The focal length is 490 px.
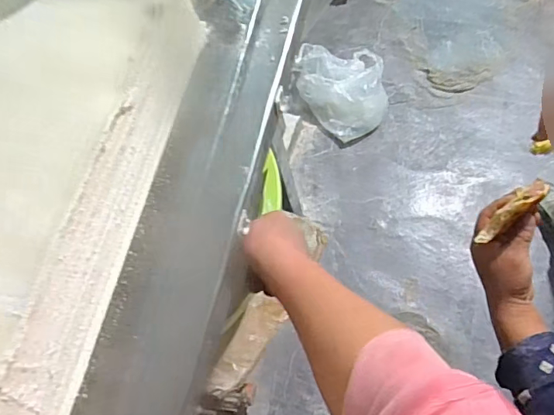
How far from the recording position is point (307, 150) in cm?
137.2

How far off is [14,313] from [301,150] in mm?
1109

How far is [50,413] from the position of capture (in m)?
0.357

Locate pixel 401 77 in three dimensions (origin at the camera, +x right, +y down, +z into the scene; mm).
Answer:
(369, -386, 1430)

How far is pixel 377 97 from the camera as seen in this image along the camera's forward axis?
132.3cm

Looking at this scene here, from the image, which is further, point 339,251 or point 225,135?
point 339,251

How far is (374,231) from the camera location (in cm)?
127.0

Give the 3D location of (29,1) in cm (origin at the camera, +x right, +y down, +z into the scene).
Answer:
(-20.9, -17.4, 42.9)

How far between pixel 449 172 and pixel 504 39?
457 mm

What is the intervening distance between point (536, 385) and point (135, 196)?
487 mm

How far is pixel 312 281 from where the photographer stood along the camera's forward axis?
0.369m

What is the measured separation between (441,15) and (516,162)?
0.545 m

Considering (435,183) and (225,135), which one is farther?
(435,183)

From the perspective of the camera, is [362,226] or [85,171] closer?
[85,171]

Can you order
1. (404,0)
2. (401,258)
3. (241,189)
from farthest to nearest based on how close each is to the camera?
(404,0)
(401,258)
(241,189)

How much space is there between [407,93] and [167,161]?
1117mm

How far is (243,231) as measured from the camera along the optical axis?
442 millimetres

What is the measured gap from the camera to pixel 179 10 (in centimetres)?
44.5

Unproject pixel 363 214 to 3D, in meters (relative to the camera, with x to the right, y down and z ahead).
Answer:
(0.229, 0.017, 1.291)

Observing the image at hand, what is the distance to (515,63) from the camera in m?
1.358

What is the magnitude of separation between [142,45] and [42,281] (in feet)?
0.636

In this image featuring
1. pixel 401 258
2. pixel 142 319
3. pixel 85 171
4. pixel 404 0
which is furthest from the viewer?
pixel 404 0

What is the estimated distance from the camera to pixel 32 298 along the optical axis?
317 millimetres
